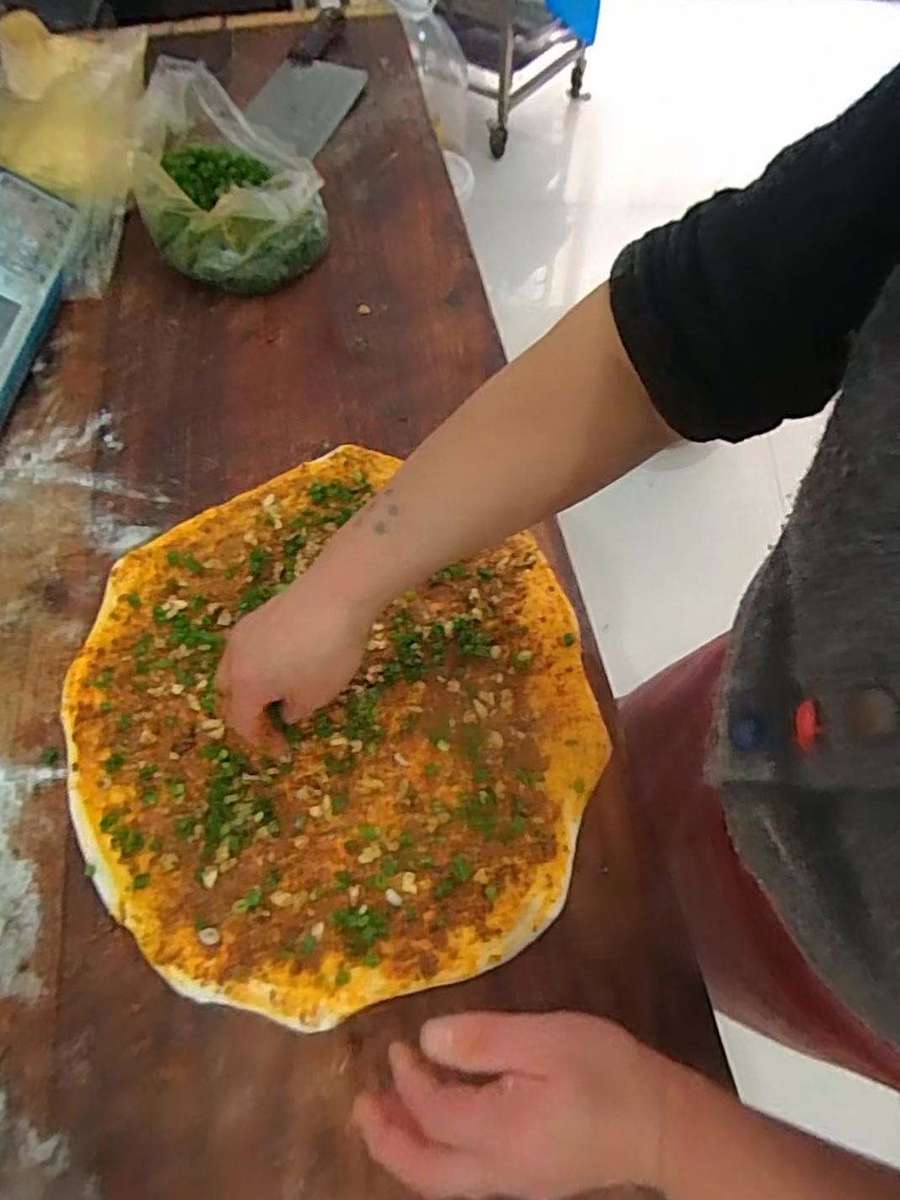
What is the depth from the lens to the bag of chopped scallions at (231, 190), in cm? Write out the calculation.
Opposite edges: (203, 65), (205, 286)
Real size across the view ≈ 21.6 cm
Size in pixels = √((205 − 203)² + (286 − 65)²) = 221 px
Focal length ≈ 640 px
Distance from the camera = focal length × real size ÷ size in pixels = 640 × 21.6 ÷ 221 = 62.6 cm
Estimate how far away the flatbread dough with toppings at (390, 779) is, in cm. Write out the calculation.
Opposite edges: (336, 447), (333, 1028)
Real size across the view ≈ 42.1 cm
Size in pixels = √((336 − 333)² + (1028 − 447)²) = 581 px
Distance from the camera = focal length × real size ÷ size in pixels = 640 × 42.1 ÷ 581 = 46.4 cm
